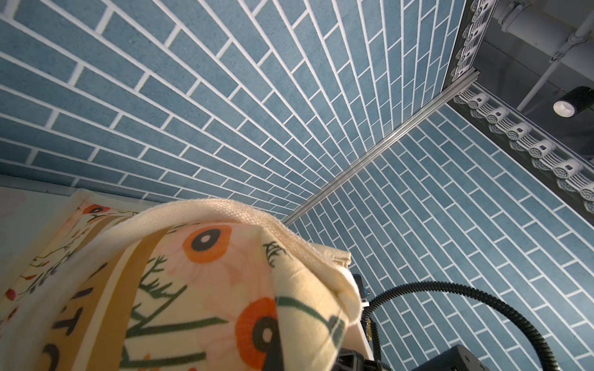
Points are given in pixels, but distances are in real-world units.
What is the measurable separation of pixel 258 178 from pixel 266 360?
1.962 feet

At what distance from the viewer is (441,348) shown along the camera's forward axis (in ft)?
2.16

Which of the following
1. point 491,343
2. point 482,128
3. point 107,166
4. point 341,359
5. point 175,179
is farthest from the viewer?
point 482,128

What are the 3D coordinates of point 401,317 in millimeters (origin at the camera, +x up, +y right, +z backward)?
(-386, 387, -722)

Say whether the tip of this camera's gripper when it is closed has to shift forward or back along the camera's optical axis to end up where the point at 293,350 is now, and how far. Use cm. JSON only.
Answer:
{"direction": "back", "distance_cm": 2.9}

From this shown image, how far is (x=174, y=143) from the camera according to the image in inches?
16.74

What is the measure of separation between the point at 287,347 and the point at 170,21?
38.3cm

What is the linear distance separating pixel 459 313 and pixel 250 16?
35.61 inches

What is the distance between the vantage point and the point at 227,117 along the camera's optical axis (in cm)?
43.3

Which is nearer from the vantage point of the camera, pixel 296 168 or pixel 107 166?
pixel 107 166

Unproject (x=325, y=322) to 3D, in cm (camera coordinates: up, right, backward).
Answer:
(-4.2, 1.3, -7.6)

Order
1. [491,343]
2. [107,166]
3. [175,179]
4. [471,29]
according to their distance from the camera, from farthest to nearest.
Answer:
[491,343]
[471,29]
[175,179]
[107,166]

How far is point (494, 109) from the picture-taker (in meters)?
0.70

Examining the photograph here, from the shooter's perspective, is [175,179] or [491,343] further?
[491,343]

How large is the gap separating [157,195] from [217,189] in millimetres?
146

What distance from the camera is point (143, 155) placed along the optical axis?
0.41 meters

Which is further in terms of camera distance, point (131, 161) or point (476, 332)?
point (476, 332)

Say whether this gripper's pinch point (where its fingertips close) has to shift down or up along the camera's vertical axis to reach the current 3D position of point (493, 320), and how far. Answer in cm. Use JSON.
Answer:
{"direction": "down", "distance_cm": 28.4}

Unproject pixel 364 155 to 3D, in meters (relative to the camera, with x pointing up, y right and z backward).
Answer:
(0.165, 0.304, -0.853)

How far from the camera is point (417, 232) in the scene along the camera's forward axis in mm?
742

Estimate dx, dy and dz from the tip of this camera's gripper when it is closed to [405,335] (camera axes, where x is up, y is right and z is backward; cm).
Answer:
(-38.5, 39.3, -61.2)

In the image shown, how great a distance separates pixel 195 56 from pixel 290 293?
0.38 meters

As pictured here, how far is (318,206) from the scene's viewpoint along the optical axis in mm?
931

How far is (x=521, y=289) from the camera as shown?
597mm

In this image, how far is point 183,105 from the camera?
37.6 centimetres

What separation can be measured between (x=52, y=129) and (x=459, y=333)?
3.488 feet

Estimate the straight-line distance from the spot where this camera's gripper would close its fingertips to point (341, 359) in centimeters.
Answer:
13.2
